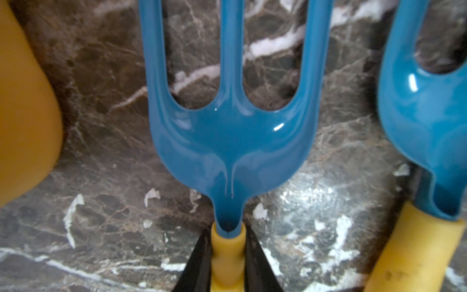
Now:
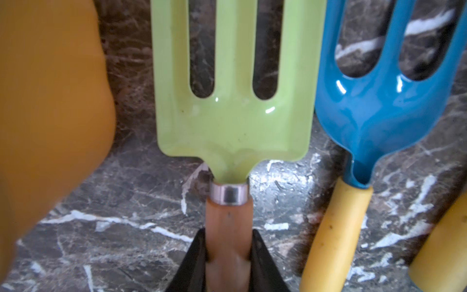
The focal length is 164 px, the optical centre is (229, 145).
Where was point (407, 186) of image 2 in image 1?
[317, 228]
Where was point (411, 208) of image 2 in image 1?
[331, 254]
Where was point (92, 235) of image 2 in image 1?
out of view
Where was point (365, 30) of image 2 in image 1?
[206, 54]
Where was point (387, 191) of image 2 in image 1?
[293, 233]
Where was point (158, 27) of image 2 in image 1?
out of view
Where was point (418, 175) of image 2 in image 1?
[327, 215]
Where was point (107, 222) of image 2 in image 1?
[1, 252]
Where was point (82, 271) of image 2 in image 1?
out of view
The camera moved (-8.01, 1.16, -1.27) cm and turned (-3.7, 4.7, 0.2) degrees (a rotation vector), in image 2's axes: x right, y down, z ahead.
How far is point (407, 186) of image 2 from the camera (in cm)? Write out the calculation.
In image 1: (317, 228)
Lens distortion: small
Without the rotation = (317, 228) rotated by (3.7, -4.7, -0.2) degrees = (298, 212)
Shift in x = 298 - 407 = -109 px
Pixels from centre = 298 - 229 = 69 px
Depth = (focal length · move right - pixels from centre · move ahead) / shift = (164 · (-8.01) - 69 · (-1.27)) / (-109) = (-1313.64 - (-87.63)) / (-109) = -1226.01 / (-109) = 11.2 cm
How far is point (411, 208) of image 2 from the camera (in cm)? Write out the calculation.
In image 1: (331, 254)
Lens distortion: small, but non-square pixels can throw off triangulation
Depth by eye ≈ 12.0 cm
